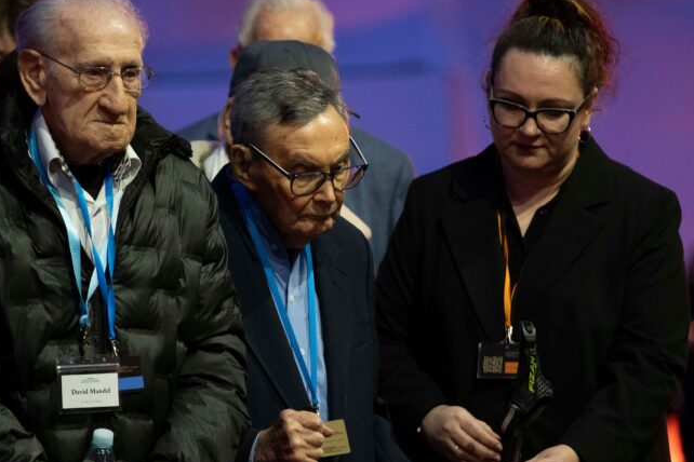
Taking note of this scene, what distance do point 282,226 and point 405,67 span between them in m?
11.0

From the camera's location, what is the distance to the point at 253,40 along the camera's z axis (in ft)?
26.5

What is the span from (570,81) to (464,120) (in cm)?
1078

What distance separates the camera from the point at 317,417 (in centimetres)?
526

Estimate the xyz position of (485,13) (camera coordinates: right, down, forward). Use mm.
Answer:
(821, -1287, 17017)

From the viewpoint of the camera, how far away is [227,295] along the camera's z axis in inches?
217

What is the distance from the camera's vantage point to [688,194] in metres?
17.0

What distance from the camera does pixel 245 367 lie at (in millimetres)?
5612

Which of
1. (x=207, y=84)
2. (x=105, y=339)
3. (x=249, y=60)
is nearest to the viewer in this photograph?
(x=105, y=339)

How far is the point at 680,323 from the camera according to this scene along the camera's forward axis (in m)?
6.05

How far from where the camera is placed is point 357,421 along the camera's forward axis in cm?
569

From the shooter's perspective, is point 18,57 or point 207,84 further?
point 207,84

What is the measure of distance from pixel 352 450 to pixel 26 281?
86 cm

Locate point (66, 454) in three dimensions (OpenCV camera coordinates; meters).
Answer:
(-0.50, 0.40, 5.11)

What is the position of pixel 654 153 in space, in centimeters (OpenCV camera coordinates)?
(180, -45, 1684)

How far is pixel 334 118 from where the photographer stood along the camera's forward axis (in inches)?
223

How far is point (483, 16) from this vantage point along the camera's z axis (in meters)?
17.0

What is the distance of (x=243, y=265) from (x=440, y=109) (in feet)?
36.0

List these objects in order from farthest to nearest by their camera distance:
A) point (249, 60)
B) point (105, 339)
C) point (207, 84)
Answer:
point (207, 84)
point (249, 60)
point (105, 339)

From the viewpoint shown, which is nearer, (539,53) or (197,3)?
(539,53)

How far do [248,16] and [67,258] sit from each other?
3.00 metres

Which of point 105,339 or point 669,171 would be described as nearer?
point 105,339

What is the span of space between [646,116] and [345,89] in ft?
5.96
